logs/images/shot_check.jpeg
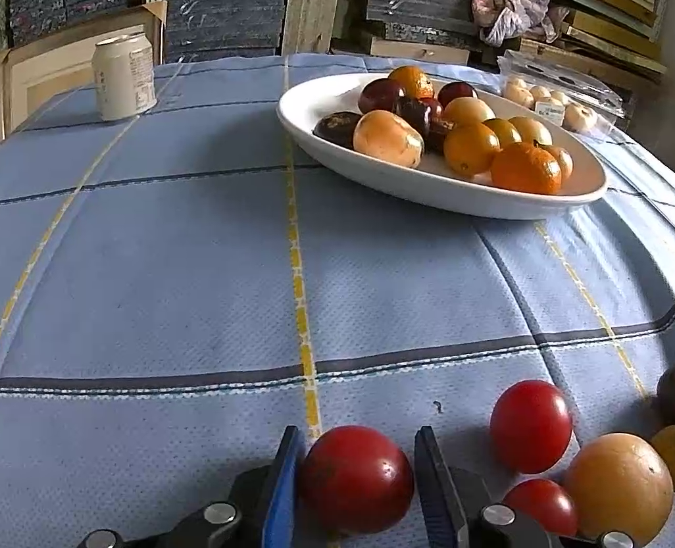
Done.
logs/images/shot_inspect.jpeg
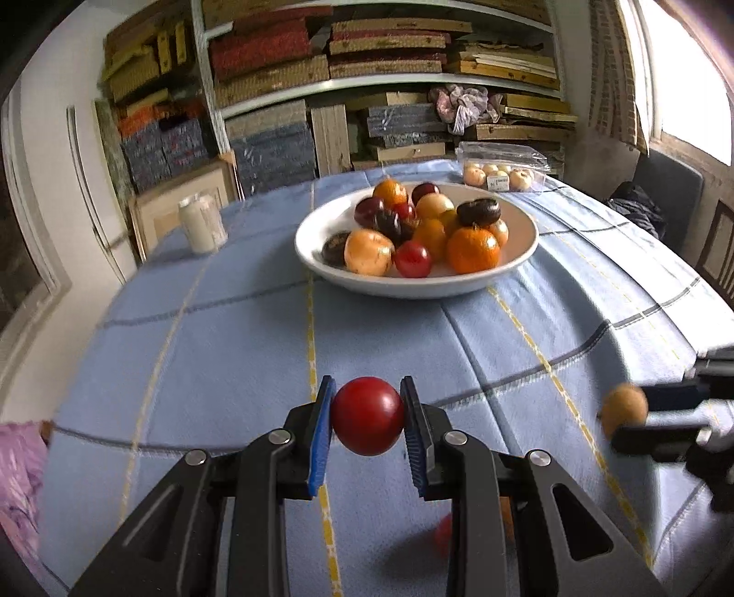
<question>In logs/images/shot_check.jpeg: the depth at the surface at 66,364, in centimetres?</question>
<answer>Depth: 14.2 cm.</answer>
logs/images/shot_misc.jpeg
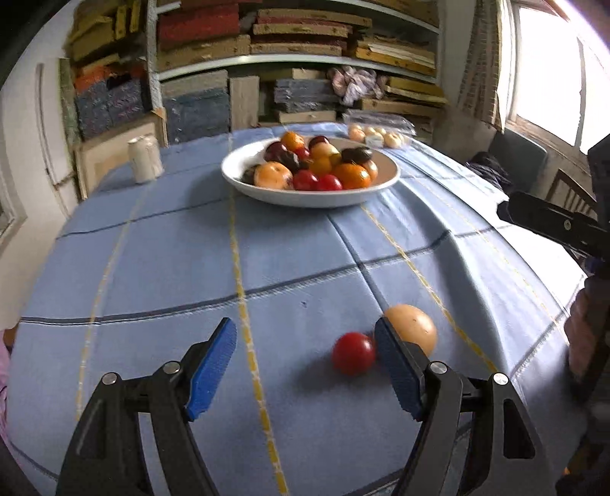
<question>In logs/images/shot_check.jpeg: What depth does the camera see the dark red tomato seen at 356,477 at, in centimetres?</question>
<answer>Around 9.5 cm.</answer>
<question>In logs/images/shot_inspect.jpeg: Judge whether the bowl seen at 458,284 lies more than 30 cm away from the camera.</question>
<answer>Nope</answer>
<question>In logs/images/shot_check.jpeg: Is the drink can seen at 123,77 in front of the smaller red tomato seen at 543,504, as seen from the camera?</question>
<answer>Nope</answer>
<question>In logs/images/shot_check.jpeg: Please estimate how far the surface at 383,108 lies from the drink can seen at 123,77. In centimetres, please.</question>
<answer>Estimated: 25.5 cm.</answer>
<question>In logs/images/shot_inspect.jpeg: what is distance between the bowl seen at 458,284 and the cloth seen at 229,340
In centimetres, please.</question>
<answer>Around 19.3 cm.</answer>
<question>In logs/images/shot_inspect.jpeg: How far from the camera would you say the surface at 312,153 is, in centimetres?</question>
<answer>Estimated at 117.2 cm.</answer>
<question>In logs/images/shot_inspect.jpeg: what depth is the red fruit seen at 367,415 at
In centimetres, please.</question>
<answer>Looks like 9.8 cm.</answer>
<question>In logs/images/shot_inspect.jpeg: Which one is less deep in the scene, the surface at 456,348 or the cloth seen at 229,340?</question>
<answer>The surface at 456,348 sits closer.</answer>
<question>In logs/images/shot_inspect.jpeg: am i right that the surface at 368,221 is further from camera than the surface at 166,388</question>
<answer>Yep</answer>
